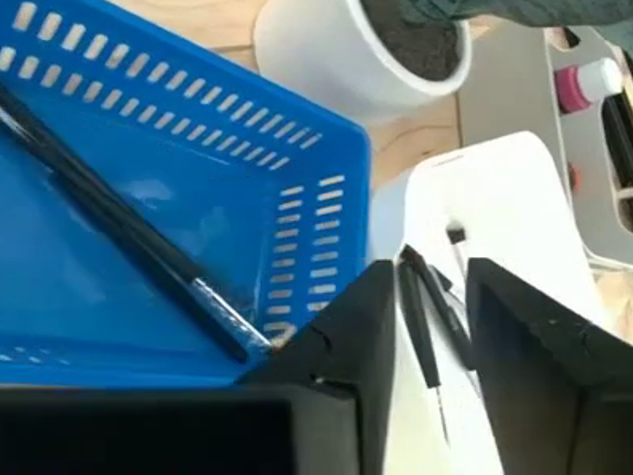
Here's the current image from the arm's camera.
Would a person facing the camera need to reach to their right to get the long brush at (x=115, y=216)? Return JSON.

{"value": "yes"}

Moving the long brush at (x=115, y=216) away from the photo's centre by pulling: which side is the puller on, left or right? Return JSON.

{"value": "left"}

